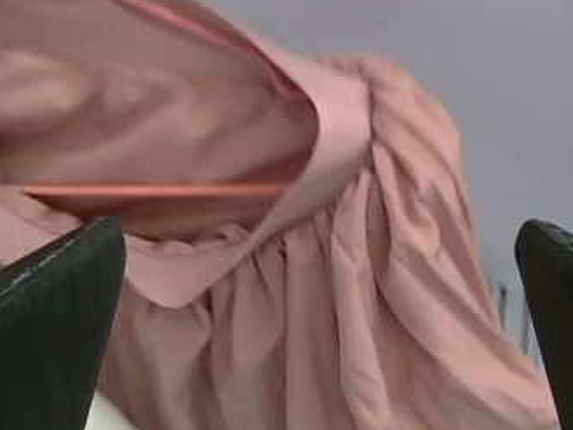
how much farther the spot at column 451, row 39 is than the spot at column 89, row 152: 31.6 centimetres.
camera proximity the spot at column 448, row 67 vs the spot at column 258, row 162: The spot at column 258, row 162.
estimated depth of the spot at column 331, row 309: 29.3 centimetres.
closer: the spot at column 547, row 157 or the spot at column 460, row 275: The spot at column 460, row 275.
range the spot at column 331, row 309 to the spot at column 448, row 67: 44.8 centimetres.
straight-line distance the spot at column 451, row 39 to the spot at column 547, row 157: 16.7 centimetres.
